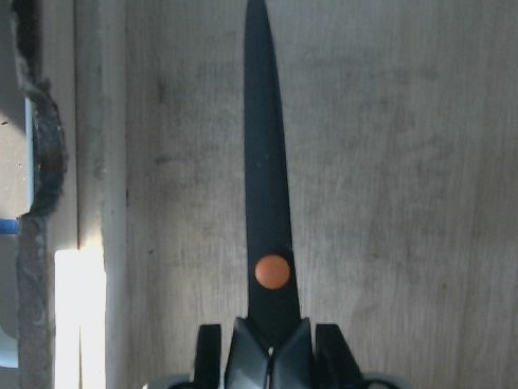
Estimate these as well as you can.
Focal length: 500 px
**camera to the blade distance pls
1. 14.4 cm
2. 6.5 cm
3. 9.7 cm
4. 21.5 cm**
1.

**How much length does the blade have?
1. 10.4 cm
2. 2.6 cm
3. 5.2 cm**
1.

**I'm about to grab the blade. How wide is it?
1. 2.4 cm
2. 1.2 cm**
2.

